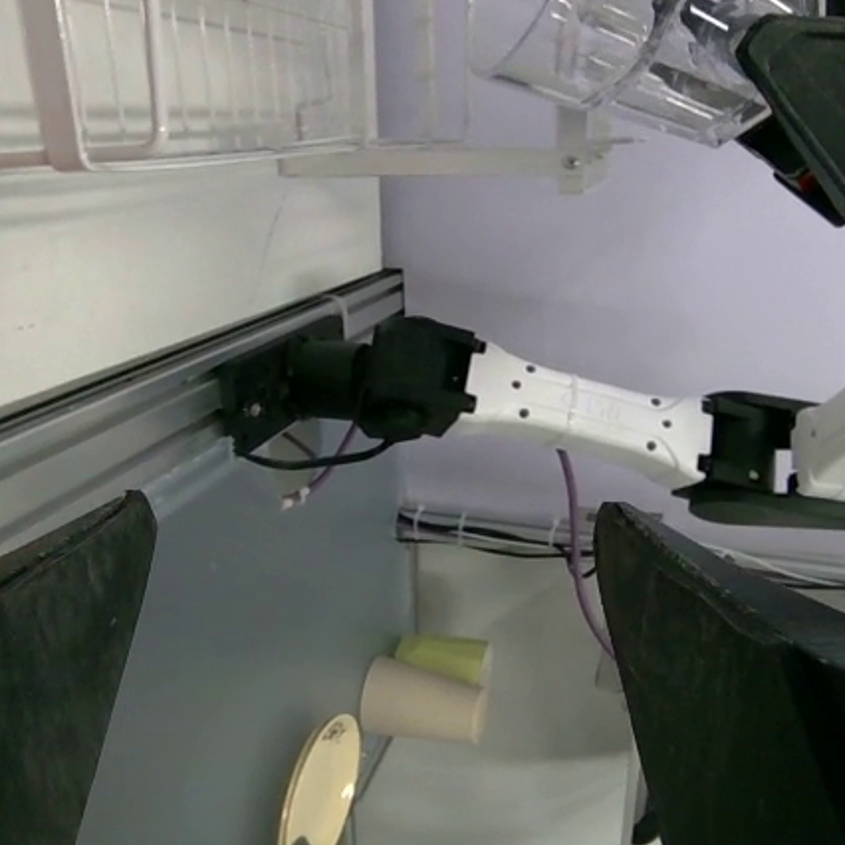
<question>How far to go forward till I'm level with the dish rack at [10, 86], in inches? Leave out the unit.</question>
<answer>10.2</answer>
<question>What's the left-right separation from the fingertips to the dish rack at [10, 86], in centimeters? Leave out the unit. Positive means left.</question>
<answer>17.7</answer>
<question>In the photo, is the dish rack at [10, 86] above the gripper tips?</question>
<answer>yes</answer>
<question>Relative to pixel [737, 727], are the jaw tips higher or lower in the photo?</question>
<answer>higher</answer>
